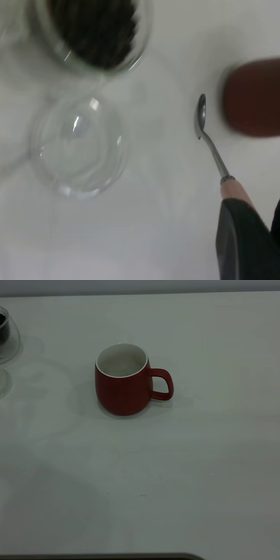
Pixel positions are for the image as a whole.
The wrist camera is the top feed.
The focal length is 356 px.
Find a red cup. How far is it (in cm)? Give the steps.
Pixel: (261, 96)
Edges: (262, 60), (262, 136)
Apparent span = 136 - 60 = 76 px
Physical span: about 9.1 cm
Distance = focal length * physical span / apparent span = 356 * 9.1 / 76 = 42.6 cm
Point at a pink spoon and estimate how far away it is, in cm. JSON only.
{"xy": [210, 141], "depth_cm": 43.3}
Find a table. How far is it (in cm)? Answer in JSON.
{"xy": [164, 234], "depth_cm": 38.0}
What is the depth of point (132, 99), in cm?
35.5
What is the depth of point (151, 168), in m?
0.370
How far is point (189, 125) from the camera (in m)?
0.409
